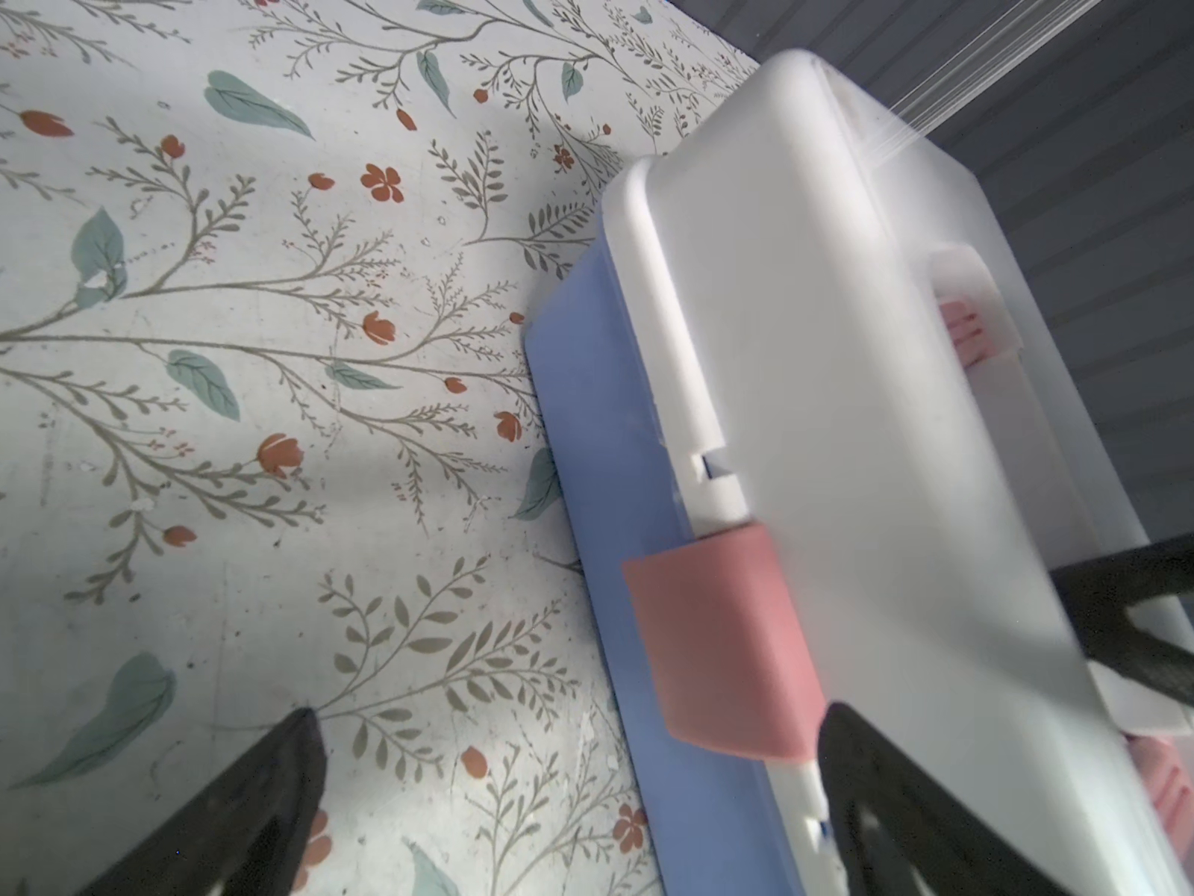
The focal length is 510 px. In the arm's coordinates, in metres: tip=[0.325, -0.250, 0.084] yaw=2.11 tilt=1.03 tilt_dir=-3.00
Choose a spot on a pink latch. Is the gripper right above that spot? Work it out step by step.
Pink latch: at (735, 676)
Where the gripper would land: (434, 728)
Error right in the image ~ 0.047 m
Error up in the image ~ 0.010 m
Image right, in the arm's axes = (cos(yaw), sin(yaw)) = (cos(2.11), sin(2.11)) = (-0.513, 0.858)
Image up, in the arm's axes = (-sin(yaw), cos(yaw)) = (-0.858, -0.513)
Move = error right * image right + error up * image up = 0.047 * (-0.513, 0.858) + 0.010 * (-0.858, -0.513) = (-0.033, 0.035) m
New position = tip + move = (0.325, -0.250) + (-0.033, 0.035) = (0.292, -0.215) m
Distance to move = sqrt((-0.033)**2 + 0.035**2) = 0.048 m
Lined up (within 0.02 m)? 0.048 >= 0.02, so no
